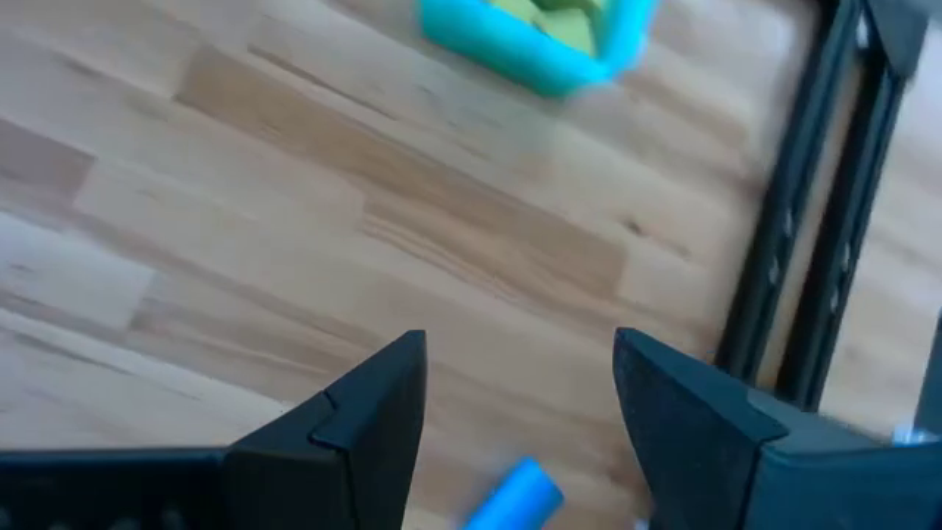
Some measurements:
### how far forward along the gripper's axis is the blue cylinder block near [514, 493] relative to the finger tips
A) 16.7 cm
B) 11.3 cm
B

### Relative to the claw's center line in the wrist camera, how far up or down is the blue cylinder block near [514, 493]?
A) 16.1 cm down
B) 16.1 cm up
A

